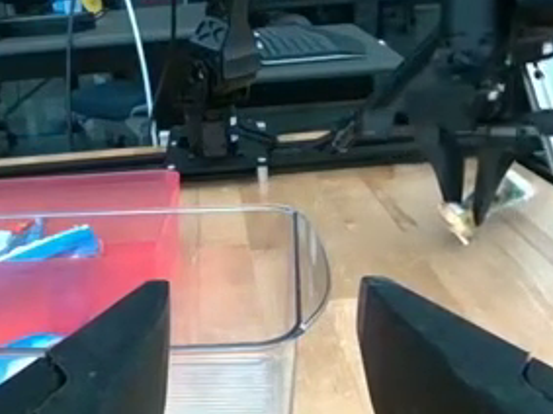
- The point at [126, 327] or the point at [299, 200], which one's closer?
- the point at [126, 327]
- Range to the point at [55, 284]?
- 18.6 inches
- the point at [182, 245] vs the point at [487, 303], which is further away
- the point at [182, 245]
- distance camera the point at [393, 200]
- 27.0 inches
- Distance between the point at [487, 303] and the point at [55, 284] please
- 12.8 inches
